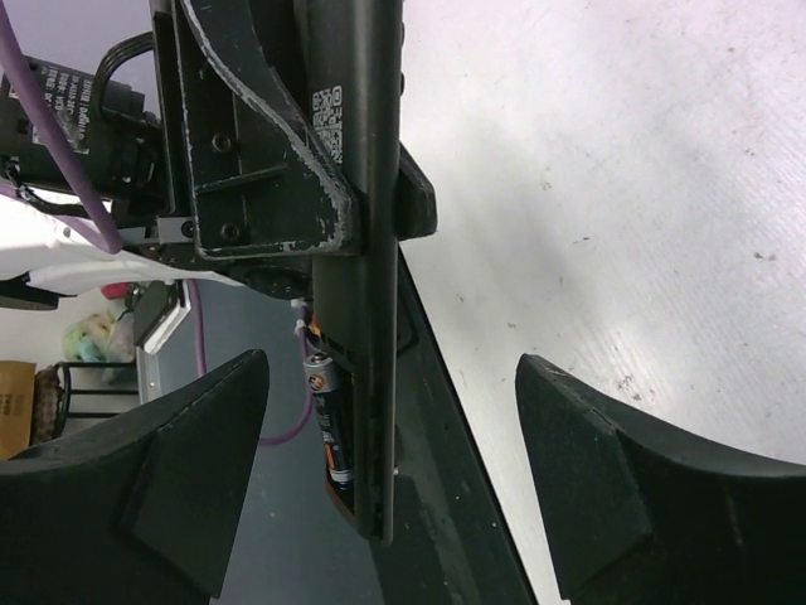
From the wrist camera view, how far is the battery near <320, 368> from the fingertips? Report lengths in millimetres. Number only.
21
